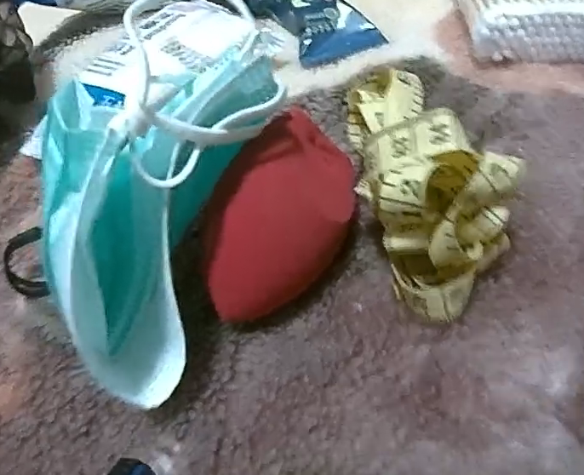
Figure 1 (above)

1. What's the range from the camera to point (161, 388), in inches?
Maybe 4.7 inches.
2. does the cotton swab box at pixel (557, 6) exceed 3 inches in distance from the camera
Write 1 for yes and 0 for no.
1
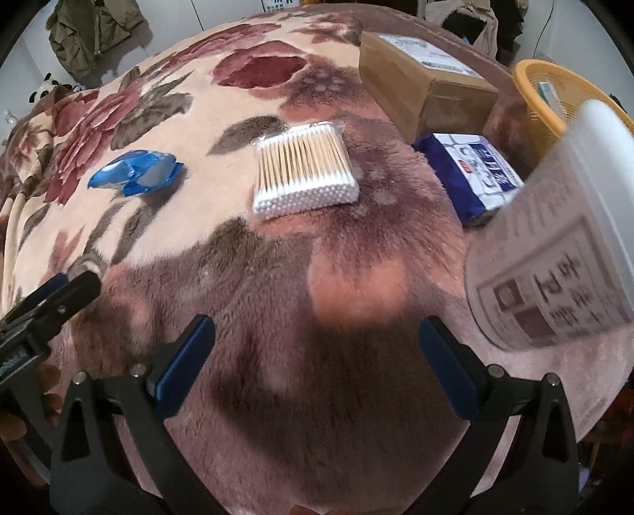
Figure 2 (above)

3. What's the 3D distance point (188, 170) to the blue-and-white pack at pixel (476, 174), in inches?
My estimate is 10.5 inches.
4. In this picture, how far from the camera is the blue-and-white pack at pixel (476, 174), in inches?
Its depth is about 6.1 inches.
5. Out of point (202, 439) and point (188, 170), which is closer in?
Point (202, 439), by the look of it.
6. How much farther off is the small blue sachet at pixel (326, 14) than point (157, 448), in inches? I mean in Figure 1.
4.1 inches more distance.
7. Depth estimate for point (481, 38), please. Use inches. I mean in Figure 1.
6.9 inches or so.
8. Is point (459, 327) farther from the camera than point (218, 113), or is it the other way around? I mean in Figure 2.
Point (218, 113) lies farther out.
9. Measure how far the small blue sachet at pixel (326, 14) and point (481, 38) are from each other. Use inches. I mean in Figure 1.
I'd say 2.9 inches.
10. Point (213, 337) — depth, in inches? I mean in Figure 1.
About 5.2 inches from the camera.
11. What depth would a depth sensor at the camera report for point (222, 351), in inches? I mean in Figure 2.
That's 5.8 inches.
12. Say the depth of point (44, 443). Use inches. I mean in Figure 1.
4.9 inches.
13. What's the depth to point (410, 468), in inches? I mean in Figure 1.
Estimated at 3.8 inches.
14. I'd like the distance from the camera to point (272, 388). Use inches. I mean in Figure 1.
Close to 4.6 inches.
